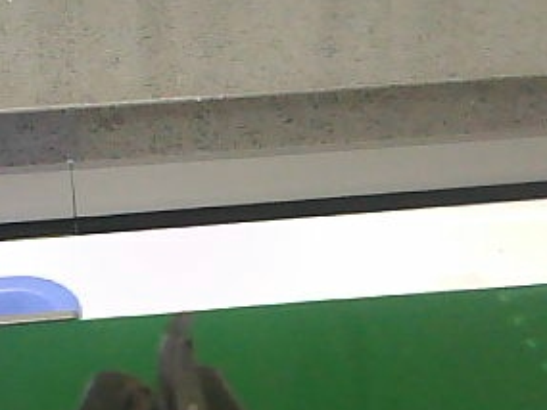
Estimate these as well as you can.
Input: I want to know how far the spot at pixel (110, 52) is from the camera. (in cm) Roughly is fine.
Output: About 63 cm
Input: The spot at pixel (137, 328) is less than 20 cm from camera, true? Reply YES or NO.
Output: NO
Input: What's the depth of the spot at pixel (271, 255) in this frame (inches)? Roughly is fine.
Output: About 23 in
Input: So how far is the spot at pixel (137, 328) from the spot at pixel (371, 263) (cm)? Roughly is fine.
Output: About 21 cm
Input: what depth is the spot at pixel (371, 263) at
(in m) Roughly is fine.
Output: About 0.59 m
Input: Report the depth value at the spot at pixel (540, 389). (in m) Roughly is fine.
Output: About 0.40 m
